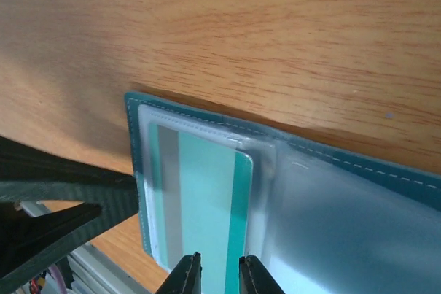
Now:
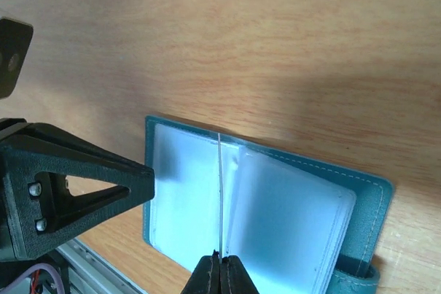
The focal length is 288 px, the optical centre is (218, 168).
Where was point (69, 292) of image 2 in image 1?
[73, 280]
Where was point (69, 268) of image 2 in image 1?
[68, 256]
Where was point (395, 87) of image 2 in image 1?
out of view
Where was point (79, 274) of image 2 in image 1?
[80, 264]
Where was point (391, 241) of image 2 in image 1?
out of view
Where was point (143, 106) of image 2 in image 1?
[119, 76]
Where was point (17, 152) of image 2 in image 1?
out of view
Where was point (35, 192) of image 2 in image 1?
out of view
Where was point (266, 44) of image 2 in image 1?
out of view
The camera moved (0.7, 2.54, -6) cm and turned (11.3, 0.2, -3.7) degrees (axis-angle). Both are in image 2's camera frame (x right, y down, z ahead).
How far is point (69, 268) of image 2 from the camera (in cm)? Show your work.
Same point in image 1: (68, 256)
Lens distortion: small
With the camera's turn undone = (68, 256) rotated by (-11.3, -0.2, 3.7) degrees = (47, 312)
Shift in y = 312 - 268 = 44 px
Pixels from centre = 312 - 168 = 144 px
Depth = (focal length · move down - pixels from centre · move ahead) / shift = (288 · 2.54 - 144 · (-6)) / 44 = (731.52 - (-864)) / 44 = 1595.52 / 44 = 36.3 cm
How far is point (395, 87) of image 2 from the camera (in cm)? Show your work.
Same point in image 1: out of view, so can't triangulate
Depth by eye ≈ 11.3 cm
